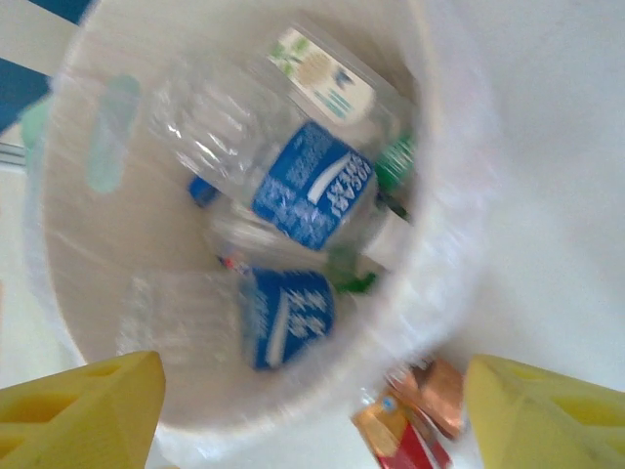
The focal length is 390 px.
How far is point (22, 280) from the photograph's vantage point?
71.7 cm

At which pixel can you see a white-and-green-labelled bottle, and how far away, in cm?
(322,87), 23.8 cm

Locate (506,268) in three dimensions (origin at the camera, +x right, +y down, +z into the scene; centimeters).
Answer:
(19.2, 3.3, 37.5)

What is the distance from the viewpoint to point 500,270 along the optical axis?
378 mm

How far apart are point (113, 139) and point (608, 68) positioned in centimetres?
42.7

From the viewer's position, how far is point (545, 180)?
362 mm

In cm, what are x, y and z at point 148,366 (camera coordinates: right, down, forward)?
(-3.7, 3.0, 8.6)

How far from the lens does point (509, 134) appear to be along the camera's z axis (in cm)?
38.1

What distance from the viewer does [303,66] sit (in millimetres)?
244

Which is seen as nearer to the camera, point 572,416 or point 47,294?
point 572,416

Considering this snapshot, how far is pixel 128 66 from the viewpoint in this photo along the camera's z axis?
26.5cm

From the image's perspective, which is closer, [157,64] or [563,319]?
[157,64]

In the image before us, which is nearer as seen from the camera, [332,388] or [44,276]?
[332,388]

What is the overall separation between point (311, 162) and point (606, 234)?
0.30m

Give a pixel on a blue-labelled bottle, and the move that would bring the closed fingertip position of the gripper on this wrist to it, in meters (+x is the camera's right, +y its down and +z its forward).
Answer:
(314, 189), offset (0.001, -0.057, 0.106)

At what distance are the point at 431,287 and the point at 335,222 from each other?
0.264ft

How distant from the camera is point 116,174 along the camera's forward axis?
0.955 feet

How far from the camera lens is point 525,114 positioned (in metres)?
0.37

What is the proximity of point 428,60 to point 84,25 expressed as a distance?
222 millimetres
